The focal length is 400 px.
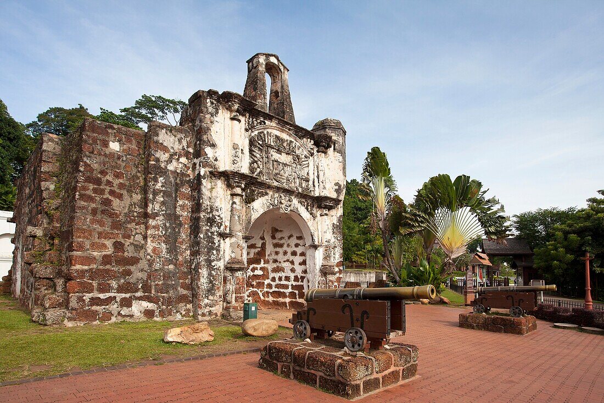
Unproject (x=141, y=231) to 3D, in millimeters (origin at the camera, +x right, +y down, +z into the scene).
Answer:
(-3648, 676, 9164)

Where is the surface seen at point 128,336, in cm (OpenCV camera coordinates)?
(-310, 241, 717)

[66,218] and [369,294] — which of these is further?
[66,218]

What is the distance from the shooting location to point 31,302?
9.02m

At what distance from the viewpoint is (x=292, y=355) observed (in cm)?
538

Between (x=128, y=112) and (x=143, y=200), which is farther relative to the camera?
(x=128, y=112)

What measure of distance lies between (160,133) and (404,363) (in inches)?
292

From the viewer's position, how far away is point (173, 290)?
365 inches

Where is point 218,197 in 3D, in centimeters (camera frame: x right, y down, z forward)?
(-207, -11, 996)

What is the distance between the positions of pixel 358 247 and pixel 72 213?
2844 centimetres

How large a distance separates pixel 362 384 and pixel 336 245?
27.8 feet

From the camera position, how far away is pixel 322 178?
1317 centimetres

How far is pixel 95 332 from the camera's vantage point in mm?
7328

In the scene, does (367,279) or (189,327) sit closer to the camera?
(189,327)

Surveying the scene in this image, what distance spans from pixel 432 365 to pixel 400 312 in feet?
4.57

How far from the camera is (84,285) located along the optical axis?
813cm

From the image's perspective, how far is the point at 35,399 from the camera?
415 cm

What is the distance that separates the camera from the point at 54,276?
8.20 meters

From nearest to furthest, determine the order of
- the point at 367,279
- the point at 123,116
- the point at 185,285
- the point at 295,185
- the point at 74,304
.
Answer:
the point at 74,304 < the point at 185,285 < the point at 295,185 < the point at 367,279 < the point at 123,116

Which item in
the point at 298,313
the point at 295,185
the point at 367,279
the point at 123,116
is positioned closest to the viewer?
the point at 298,313

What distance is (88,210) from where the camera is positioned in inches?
332

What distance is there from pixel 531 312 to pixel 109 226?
13.5m

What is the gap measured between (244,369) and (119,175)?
555 cm
